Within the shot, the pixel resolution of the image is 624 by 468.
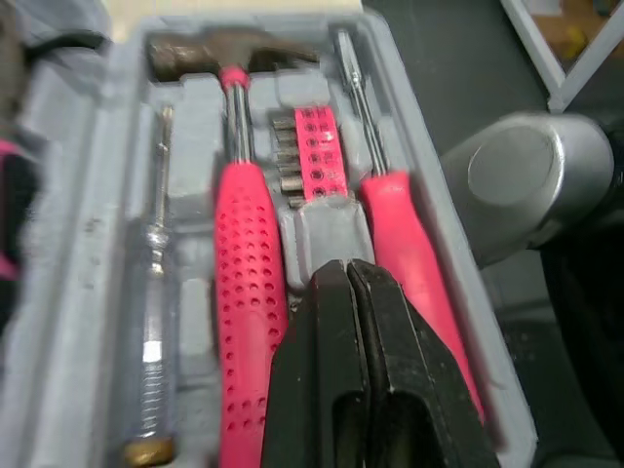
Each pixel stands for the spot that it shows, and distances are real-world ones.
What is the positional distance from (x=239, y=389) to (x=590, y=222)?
26.6 centimetres

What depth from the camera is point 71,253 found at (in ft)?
0.388

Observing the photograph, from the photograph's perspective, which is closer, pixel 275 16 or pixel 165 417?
pixel 165 417

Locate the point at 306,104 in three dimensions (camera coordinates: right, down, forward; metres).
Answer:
(-0.003, -0.055, 0.161)

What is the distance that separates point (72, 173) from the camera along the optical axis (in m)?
0.136

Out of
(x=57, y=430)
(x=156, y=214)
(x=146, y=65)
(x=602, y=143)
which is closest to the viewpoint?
(x=57, y=430)

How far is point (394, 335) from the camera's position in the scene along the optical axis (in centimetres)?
6.5

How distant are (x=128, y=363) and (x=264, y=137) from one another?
0.317 feet

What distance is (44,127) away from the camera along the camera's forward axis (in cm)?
14.8

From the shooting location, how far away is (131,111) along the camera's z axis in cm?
14.9

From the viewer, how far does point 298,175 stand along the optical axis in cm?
14.7

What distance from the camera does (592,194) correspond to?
24.7cm

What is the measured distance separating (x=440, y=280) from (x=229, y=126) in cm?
10.1

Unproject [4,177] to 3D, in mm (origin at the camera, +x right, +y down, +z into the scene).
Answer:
(-103, -19, 126)

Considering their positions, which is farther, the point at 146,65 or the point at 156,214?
the point at 146,65

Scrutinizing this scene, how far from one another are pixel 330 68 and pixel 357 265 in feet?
0.435

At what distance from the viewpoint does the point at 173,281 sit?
0.127 meters
